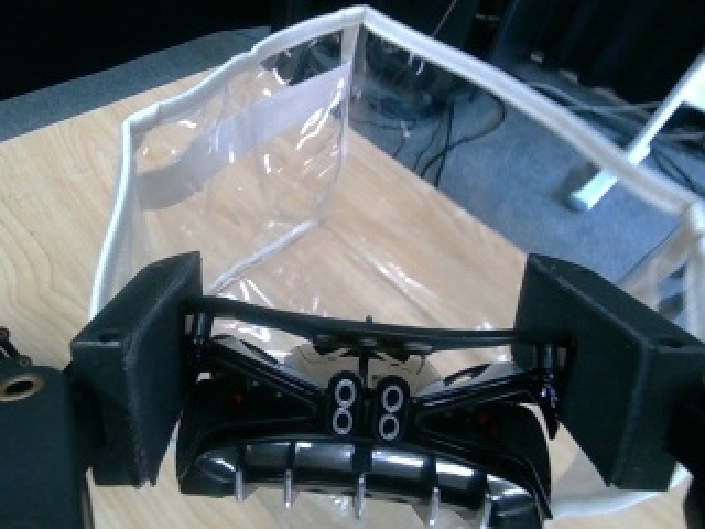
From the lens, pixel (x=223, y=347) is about 8.6 cm away.
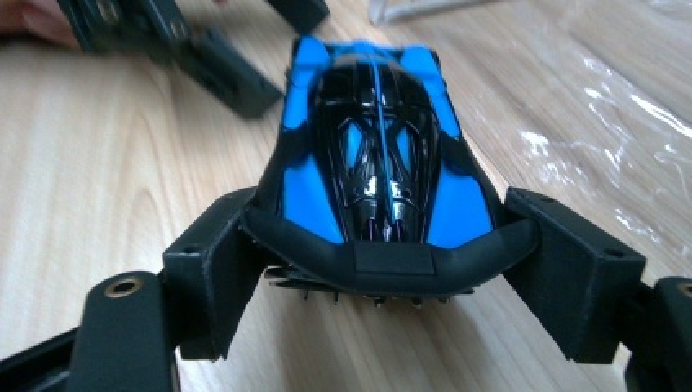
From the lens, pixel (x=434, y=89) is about 11.8 cm away.
